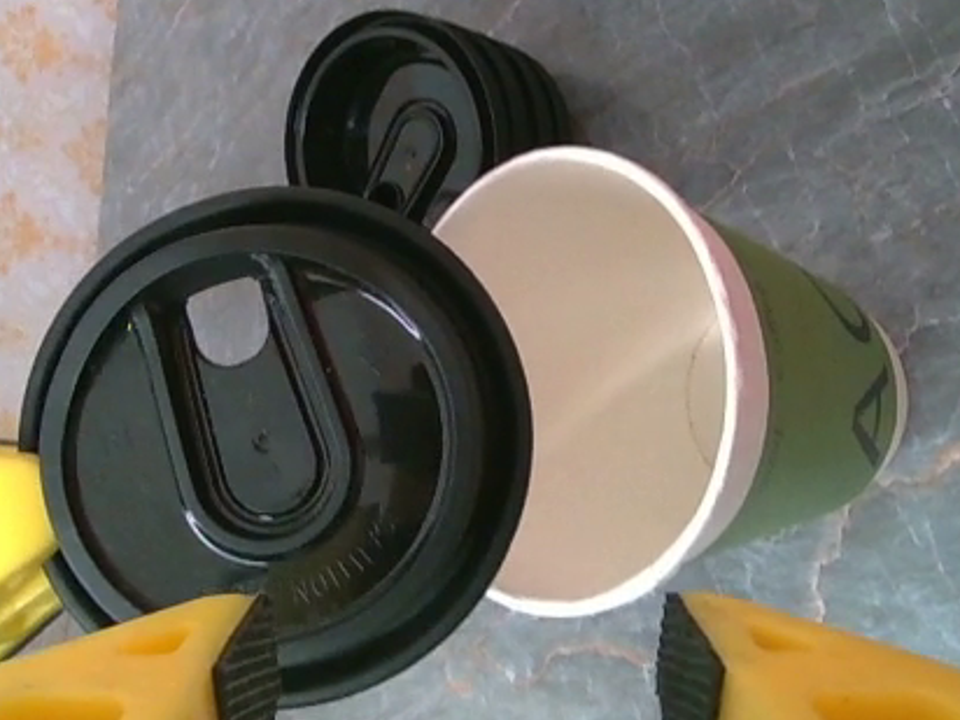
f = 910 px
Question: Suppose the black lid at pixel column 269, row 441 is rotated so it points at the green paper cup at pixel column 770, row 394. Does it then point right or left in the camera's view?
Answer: right

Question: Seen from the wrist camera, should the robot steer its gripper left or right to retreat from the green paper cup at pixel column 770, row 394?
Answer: left

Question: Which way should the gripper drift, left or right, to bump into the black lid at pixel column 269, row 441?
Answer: left

